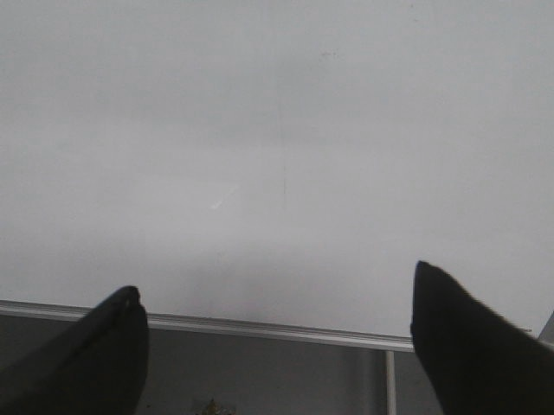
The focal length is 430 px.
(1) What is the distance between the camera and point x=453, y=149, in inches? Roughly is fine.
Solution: Approximately 11 inches.
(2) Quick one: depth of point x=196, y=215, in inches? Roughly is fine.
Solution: Approximately 13 inches.
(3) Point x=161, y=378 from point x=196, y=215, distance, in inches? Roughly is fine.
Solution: Approximately 32 inches.
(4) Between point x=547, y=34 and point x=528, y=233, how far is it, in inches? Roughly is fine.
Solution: Approximately 6 inches.
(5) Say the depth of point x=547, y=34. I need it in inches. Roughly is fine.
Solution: Approximately 10 inches.
